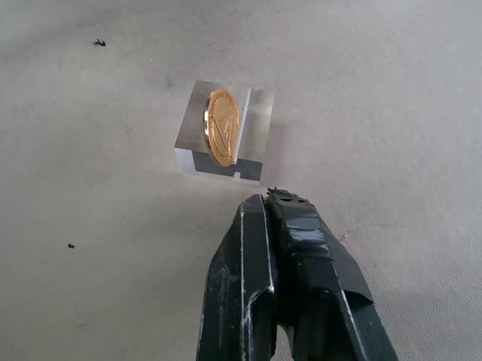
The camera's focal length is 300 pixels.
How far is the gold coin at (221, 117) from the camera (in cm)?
9.6
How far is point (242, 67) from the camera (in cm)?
13.5
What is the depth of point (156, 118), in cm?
12.4
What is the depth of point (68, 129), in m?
0.122
